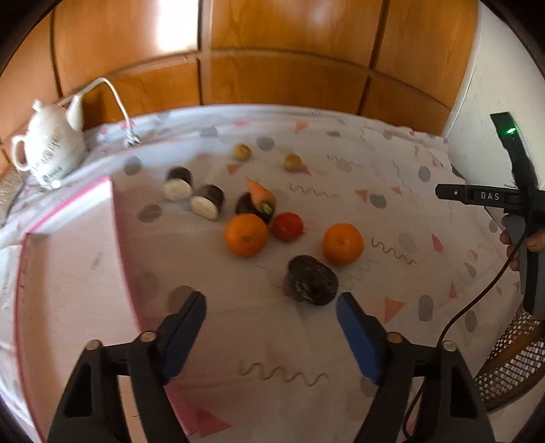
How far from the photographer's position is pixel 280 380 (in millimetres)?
131

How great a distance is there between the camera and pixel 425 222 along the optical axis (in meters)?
0.262

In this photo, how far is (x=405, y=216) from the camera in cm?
26.5

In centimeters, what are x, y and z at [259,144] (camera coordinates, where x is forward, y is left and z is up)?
(32.3, 1.9, 15.3)

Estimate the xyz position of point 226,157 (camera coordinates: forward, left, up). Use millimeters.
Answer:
(300, 68, 122)

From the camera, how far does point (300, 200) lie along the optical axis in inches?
10.18

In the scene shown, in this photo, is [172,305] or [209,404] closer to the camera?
[209,404]

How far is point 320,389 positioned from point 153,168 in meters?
0.339

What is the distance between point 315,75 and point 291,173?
284 mm

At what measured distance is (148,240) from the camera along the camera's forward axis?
19.4 cm

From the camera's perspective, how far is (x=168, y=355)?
0.062m

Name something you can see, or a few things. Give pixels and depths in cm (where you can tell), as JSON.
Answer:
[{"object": "pink-rimmed shallow white tray", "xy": [68, 259]}, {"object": "dark wrinkled fruit", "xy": [311, 280], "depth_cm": 15.2}]

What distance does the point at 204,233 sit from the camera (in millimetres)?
209

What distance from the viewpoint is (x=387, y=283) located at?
0.632 feet

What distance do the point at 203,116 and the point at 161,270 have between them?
34.2 cm

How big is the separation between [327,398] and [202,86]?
0.532m

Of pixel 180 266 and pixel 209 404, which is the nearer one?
pixel 209 404

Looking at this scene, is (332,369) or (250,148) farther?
(250,148)
